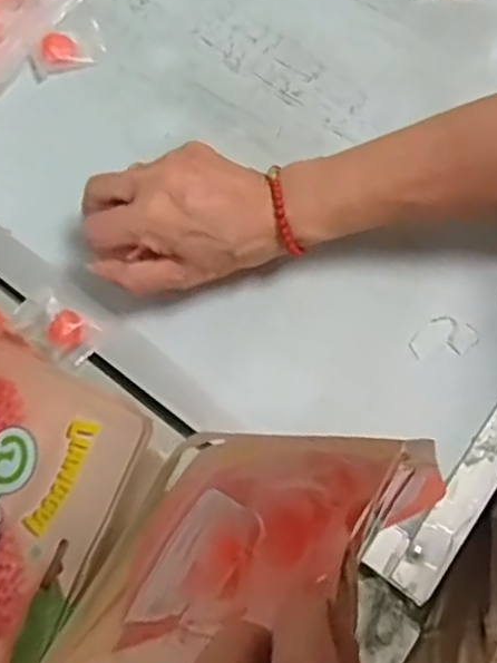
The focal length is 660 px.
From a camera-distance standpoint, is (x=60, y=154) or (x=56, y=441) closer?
(x=56, y=441)

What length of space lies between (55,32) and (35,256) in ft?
0.510

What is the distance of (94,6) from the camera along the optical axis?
0.464m

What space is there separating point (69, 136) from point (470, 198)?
28.0 cm

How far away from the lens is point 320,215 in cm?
36.0

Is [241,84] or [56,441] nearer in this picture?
[56,441]

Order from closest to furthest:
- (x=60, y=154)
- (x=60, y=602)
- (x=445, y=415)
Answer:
(x=60, y=602) < (x=445, y=415) < (x=60, y=154)

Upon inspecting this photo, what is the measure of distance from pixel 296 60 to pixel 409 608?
0.353 meters

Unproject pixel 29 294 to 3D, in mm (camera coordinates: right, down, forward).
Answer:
(-133, -28, 445)

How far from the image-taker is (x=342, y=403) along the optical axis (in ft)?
1.380

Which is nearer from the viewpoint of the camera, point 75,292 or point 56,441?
point 56,441

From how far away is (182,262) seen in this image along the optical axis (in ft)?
1.238

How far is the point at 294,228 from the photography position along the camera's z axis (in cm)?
36.8

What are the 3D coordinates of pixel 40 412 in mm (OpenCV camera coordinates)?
(-105, 37, 383)

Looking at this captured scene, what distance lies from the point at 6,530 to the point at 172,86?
0.282 m

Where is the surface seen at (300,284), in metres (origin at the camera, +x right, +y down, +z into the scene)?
(0.034, -0.032, 0.420)

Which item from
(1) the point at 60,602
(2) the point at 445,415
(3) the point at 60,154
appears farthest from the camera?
(3) the point at 60,154

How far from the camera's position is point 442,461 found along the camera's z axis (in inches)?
15.96

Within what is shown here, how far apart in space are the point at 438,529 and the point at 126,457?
0.603 feet

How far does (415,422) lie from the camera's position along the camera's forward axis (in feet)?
1.354

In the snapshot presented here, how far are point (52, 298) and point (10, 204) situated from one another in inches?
3.02

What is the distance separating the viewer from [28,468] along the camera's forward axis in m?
0.381

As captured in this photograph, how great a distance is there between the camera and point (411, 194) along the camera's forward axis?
13.25 inches
